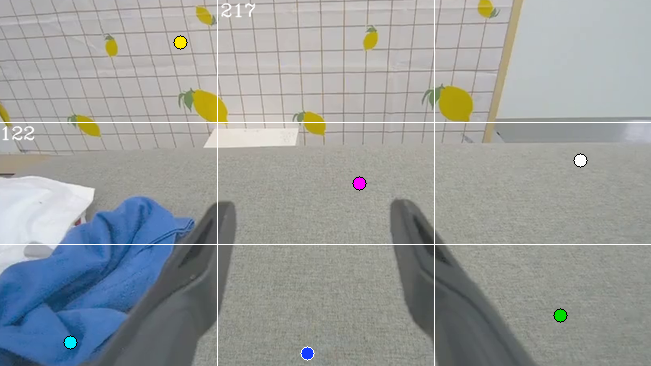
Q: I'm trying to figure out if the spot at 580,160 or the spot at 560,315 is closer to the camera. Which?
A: spot at 560,315
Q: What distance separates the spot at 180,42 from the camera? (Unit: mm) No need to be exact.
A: 865
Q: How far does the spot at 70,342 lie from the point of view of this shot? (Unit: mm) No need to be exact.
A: 203
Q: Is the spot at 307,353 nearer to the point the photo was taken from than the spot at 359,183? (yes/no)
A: yes
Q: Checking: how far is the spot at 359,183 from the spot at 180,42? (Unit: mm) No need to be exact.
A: 684
